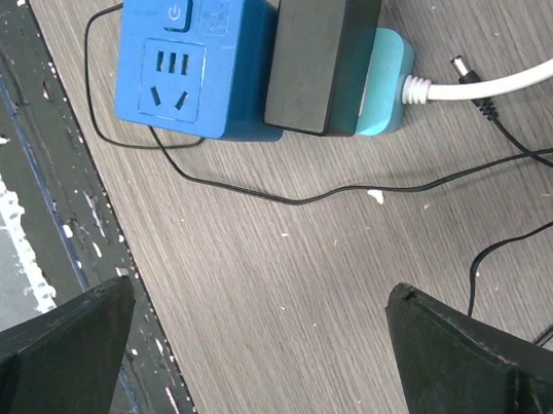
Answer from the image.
Prompt: Hauling the black adapter over to the blue socket block seen at (x=197, y=29), which side of the black adapter is the trailing side, right or left?
Response: Right

Prompt: Which way would you flick the black adapter, right or left from the camera's view, to widen its gap to the blue socket block seen at (x=197, y=29)?
Response: Right

